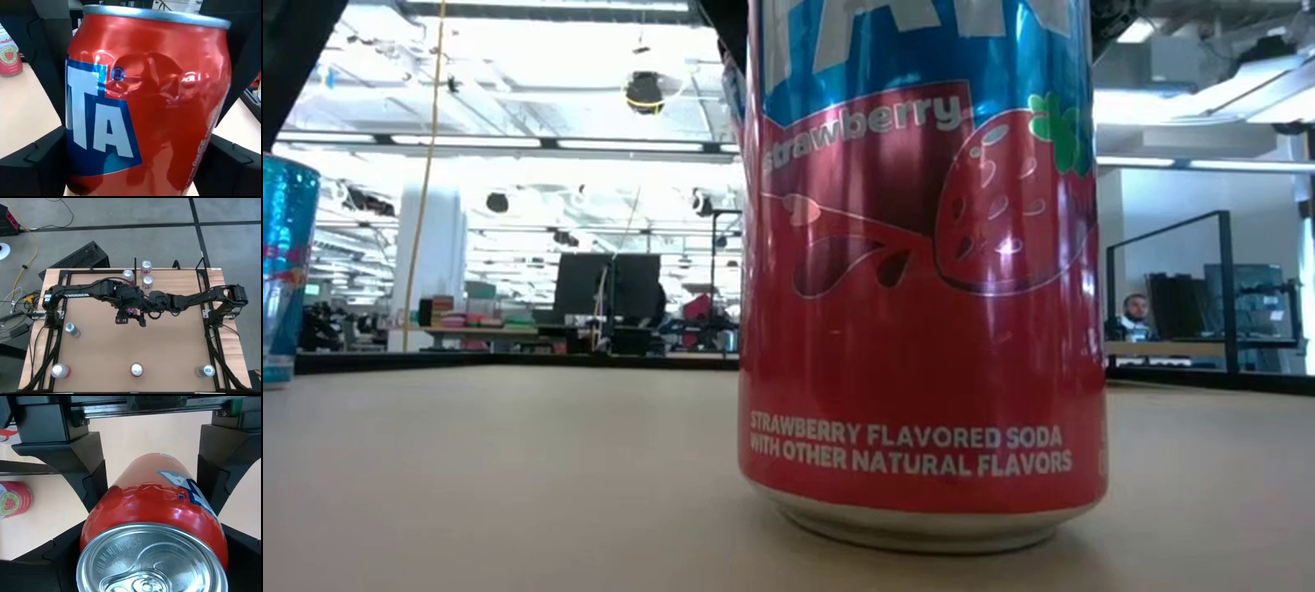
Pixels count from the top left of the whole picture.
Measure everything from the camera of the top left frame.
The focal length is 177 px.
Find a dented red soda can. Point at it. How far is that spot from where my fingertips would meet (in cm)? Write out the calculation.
Where the fingertips would meet: pixel (129, 129), depth: about 10.9 cm
Dented red soda can: pixel (147, 93), depth: about 5.4 cm
Forward = object depth - fingertip depth = 5.4 - 10.9 = -5.5 cm
Right of the fingertips: about 0.0 cm
Down from the fingertips: about -2.0 cm
Distance = sqrt(forward^2 + right^2 + down^2) = sqrt((-5.5)^2 + 0.0^2 + (-2.0)^2) = 5.9 cm
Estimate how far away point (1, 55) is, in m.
0.417
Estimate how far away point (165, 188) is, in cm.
6.7
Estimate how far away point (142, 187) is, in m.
0.065
